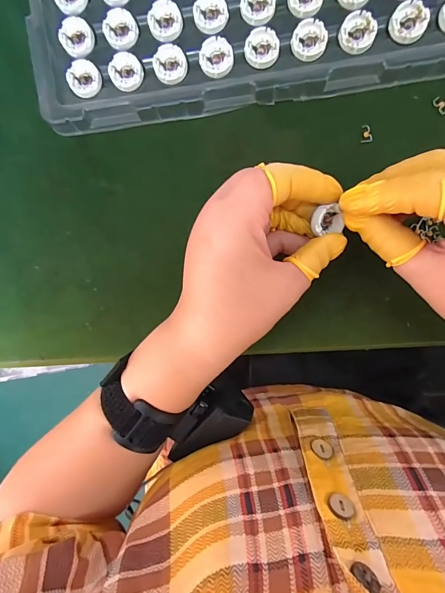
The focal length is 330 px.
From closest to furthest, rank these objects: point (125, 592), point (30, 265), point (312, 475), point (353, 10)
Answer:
point (125, 592) < point (312, 475) < point (353, 10) < point (30, 265)

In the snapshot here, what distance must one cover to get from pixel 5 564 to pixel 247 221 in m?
0.21

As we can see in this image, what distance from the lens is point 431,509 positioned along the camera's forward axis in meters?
0.17

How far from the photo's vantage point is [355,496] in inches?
6.76

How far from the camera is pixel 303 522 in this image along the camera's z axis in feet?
0.54

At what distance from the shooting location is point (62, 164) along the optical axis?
252 millimetres

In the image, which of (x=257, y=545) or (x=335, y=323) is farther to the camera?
(x=335, y=323)

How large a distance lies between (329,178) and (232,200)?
0.190 feet

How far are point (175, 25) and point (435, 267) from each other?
0.748ft

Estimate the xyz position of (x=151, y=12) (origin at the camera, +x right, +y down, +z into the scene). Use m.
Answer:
(-0.048, -0.192, 0.226)

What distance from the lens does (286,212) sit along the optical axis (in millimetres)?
213

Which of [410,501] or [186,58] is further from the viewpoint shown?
[186,58]

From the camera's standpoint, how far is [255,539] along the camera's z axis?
158 mm

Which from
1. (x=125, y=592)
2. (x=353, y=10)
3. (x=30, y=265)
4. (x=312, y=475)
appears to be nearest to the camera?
(x=125, y=592)

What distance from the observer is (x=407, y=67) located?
215mm

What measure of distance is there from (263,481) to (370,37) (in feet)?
0.94

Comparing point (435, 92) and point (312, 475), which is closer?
point (312, 475)

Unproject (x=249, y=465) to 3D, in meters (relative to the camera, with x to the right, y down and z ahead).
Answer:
(0.016, 0.098, 0.194)

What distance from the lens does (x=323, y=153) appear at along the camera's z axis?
24.0 cm

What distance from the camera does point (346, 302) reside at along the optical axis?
24.7cm

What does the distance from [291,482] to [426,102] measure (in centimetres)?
26.2

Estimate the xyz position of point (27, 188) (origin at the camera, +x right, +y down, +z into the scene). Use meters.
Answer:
(-0.149, -0.083, 0.255)

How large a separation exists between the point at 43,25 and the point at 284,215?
0.21 meters
